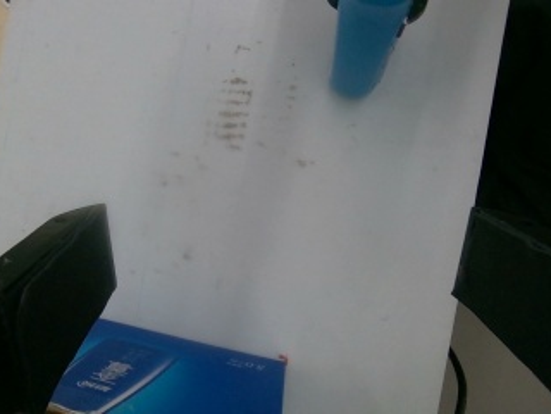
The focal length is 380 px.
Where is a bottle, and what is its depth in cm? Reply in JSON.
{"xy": [371, 19], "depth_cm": 22.4}
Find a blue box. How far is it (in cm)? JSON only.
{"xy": [143, 371], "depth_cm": 28.2}
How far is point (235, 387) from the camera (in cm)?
28.6
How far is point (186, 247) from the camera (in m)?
0.371
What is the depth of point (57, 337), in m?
0.071
